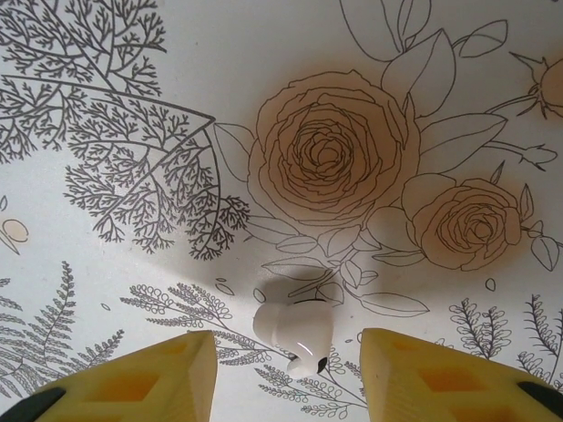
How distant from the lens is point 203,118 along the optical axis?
0.08m

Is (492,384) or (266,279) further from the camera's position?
(266,279)

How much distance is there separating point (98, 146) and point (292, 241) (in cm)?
5.5

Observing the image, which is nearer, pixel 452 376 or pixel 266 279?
pixel 452 376

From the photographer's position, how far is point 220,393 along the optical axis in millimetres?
126

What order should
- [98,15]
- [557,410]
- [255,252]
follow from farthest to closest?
[255,252] > [98,15] > [557,410]

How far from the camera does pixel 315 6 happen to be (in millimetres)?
73

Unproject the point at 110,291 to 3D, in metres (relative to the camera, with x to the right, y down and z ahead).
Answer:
(-0.052, 0.024, 0.108)

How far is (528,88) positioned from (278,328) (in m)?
0.09

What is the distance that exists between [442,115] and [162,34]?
2.55 inches

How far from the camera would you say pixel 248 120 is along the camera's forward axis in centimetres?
8.4

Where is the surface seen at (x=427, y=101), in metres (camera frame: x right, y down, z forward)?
(0.033, -0.025, 0.079)

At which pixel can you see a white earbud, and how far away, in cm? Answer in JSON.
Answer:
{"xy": [295, 327], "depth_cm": 9.7}

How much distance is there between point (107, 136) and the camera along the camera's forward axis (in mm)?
87

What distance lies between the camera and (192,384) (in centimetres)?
7.2

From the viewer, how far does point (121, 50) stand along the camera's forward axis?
79 millimetres

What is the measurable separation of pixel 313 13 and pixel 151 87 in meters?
0.04

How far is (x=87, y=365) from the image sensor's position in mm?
124
